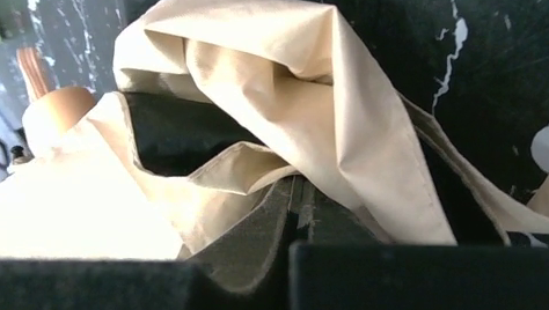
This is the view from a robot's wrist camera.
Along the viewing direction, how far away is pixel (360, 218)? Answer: 10.7 centimeters
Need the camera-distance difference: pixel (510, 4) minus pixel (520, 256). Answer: 4.7 centimeters
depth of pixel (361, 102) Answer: 10.3 centimeters
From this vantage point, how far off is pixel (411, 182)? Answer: 10.1 centimeters
